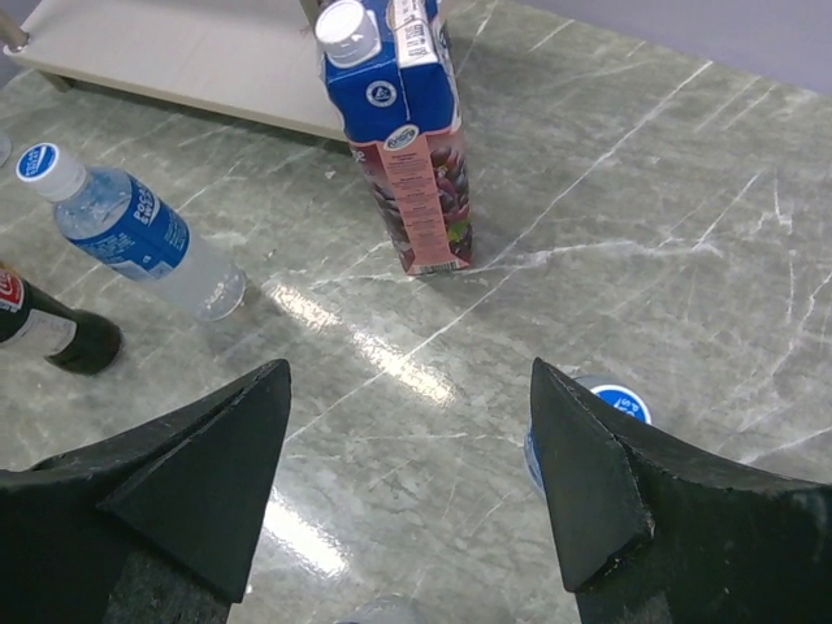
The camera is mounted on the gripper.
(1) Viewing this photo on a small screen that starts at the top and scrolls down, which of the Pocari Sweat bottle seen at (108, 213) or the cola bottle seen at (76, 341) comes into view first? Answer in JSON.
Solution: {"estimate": "the Pocari Sweat bottle"}
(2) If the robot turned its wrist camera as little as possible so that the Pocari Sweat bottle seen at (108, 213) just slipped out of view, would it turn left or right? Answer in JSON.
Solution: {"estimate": "right"}
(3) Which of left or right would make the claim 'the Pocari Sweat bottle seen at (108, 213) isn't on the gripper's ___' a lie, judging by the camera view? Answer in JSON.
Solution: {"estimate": "left"}
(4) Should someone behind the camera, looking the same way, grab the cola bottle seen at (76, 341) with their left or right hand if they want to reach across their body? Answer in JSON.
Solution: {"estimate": "right"}
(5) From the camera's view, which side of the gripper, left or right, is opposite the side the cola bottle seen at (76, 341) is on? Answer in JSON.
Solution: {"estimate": "right"}
